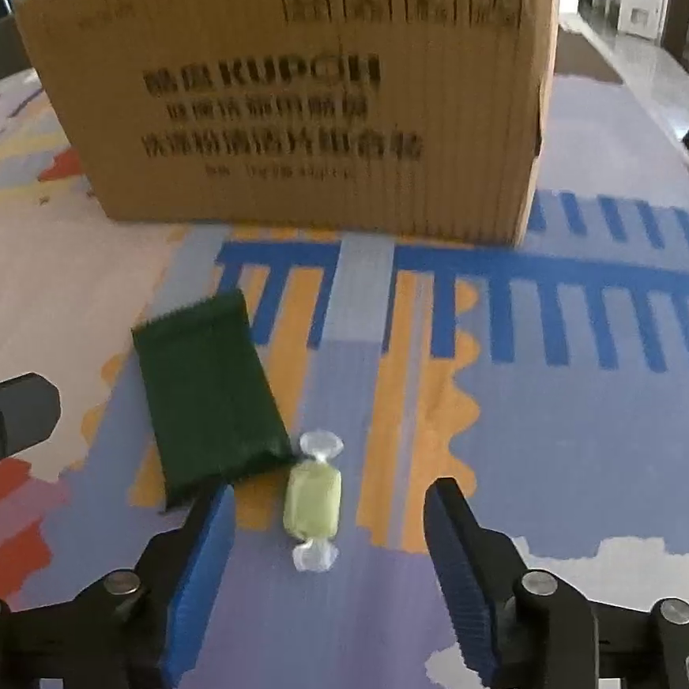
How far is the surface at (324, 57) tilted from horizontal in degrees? 87°
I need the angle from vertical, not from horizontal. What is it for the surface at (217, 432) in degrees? 86°
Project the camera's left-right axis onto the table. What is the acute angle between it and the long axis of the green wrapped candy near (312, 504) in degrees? 85°
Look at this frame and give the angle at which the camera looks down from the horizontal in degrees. 54°
